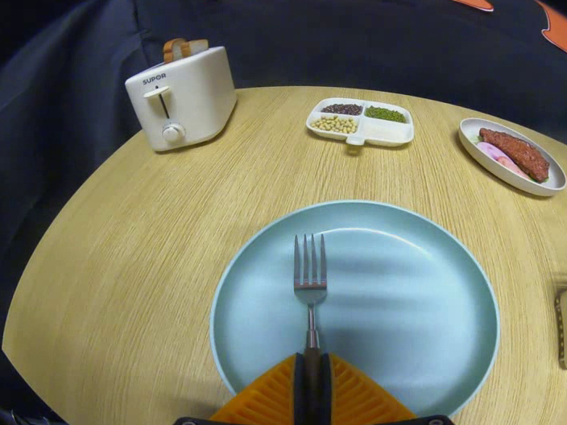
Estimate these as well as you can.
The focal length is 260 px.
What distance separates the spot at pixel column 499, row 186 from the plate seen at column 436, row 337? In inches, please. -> 10.4 inches
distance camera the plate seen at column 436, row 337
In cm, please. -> 14.1 centimetres
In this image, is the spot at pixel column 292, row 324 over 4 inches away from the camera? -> Yes
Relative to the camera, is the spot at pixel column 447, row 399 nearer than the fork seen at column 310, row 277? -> Yes
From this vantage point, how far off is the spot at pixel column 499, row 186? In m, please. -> 0.265 metres
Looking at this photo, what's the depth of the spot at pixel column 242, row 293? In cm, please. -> 17.9 centimetres
